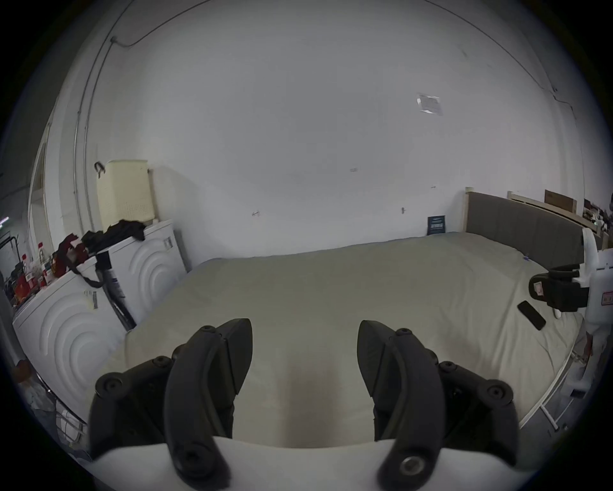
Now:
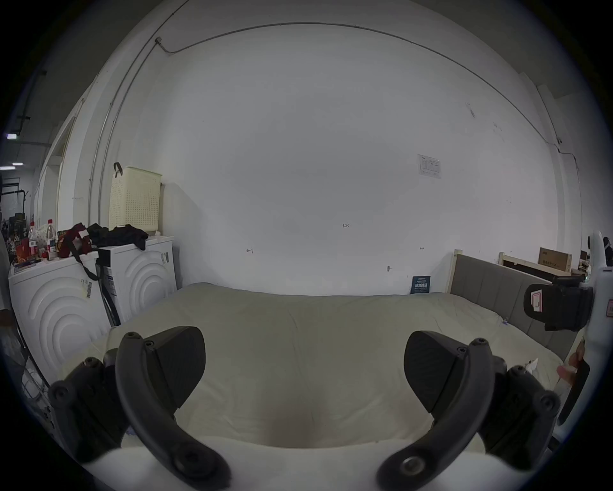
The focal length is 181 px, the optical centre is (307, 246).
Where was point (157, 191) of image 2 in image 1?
[146, 178]
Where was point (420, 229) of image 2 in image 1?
[428, 168]
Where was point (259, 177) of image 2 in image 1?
[251, 135]
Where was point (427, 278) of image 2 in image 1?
[442, 218]
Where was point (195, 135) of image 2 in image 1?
[173, 111]
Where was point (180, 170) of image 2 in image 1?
[165, 151]
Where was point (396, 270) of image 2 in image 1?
[410, 211]
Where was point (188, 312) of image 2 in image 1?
[203, 292]
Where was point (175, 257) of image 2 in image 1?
[178, 240]
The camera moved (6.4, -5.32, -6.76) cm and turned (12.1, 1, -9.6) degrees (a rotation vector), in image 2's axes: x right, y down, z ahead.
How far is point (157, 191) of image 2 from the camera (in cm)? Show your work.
Same point in image 1: (146, 178)
Lens distortion: too large to triangulate
Depth ~ 104.7 cm
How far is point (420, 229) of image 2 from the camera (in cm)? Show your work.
Same point in image 1: (428, 168)
Lens distortion: too large to triangulate
Depth ~ 115.8 cm
